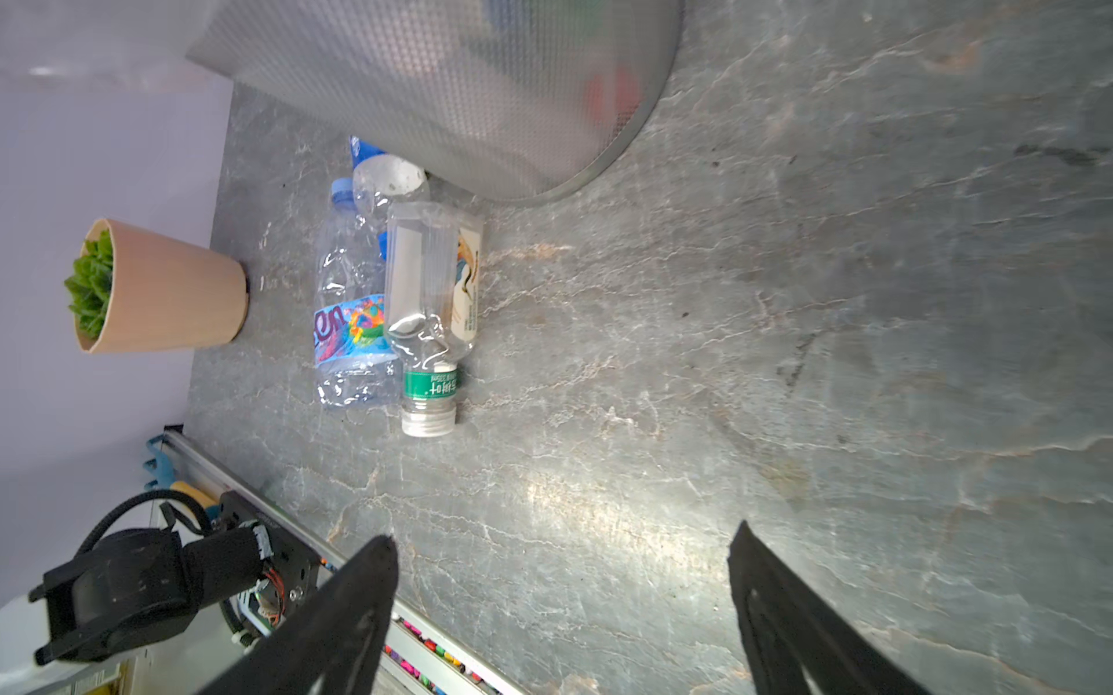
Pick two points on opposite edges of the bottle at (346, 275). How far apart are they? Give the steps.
Physical size ~ 19.7 cm
Endpoints: (336, 180), (361, 403)
Size in pixels = sqrt((361 - 336)**2 + (403 - 180)**2) = 224 px
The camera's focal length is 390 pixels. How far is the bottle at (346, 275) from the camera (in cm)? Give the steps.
Depth = focal length * physical size / size in pixels = 390 * 19.7 / 224 = 34.3 cm
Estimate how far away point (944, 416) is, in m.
0.18
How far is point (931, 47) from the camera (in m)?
0.20
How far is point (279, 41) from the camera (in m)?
0.13
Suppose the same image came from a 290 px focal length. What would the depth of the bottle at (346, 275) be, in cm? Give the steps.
Depth = focal length * physical size / size in pixels = 290 * 19.7 / 224 = 25.5 cm
